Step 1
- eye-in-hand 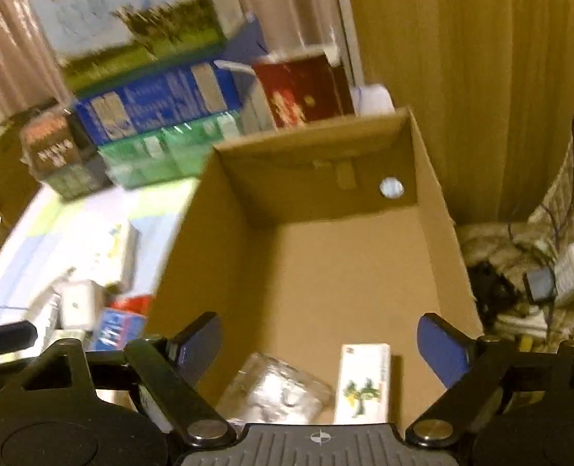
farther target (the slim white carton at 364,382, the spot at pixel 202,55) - The spot at pixel 202,55
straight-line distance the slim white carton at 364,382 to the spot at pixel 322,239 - 20 cm
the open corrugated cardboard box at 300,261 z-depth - 43 cm
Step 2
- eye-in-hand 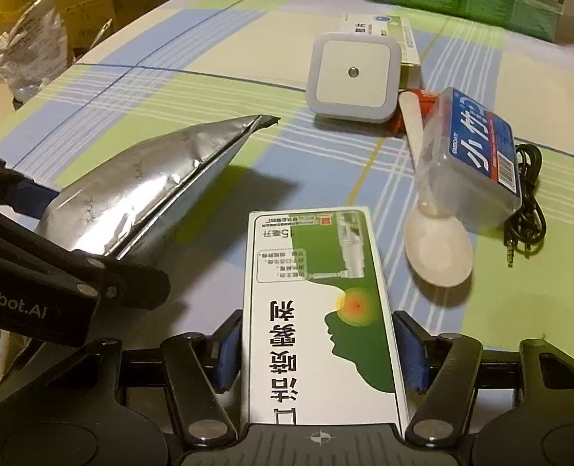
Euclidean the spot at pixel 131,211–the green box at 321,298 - 9 cm
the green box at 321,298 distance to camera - 13 cm
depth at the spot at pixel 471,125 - 20 cm
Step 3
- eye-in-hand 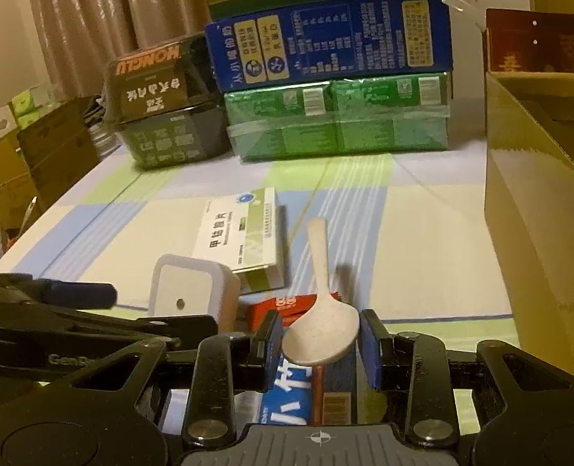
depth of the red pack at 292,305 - 25 cm
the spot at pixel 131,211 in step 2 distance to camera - 16 cm
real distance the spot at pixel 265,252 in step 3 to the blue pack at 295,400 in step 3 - 13 cm
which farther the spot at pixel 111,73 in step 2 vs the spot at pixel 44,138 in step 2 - The spot at pixel 111,73 in step 2
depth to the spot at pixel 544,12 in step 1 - 52 cm
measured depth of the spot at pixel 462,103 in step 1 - 69 cm
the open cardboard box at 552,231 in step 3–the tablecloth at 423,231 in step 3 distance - 17 cm
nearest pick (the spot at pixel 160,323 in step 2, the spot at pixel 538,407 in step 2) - The spot at pixel 538,407 in step 2
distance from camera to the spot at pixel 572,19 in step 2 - 43 cm
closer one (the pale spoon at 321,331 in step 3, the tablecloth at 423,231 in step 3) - The pale spoon
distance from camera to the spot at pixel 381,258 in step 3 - 30 cm
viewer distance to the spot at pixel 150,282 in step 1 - 48 cm
